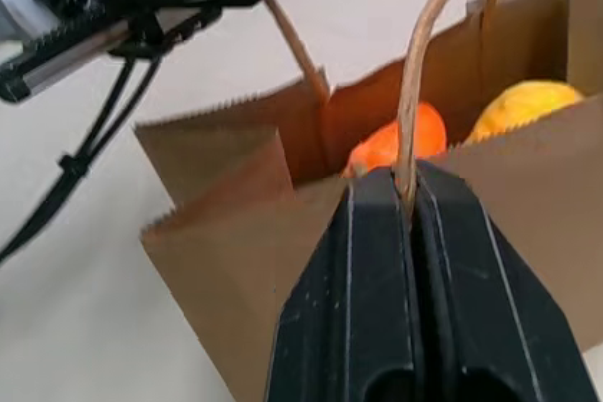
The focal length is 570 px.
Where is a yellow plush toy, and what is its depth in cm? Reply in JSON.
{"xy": [526, 102], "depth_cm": 23.2}
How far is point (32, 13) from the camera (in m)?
0.199
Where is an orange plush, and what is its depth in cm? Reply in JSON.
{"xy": [375, 152], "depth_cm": 23.6}
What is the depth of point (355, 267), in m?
0.065
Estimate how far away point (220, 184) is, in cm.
17.0
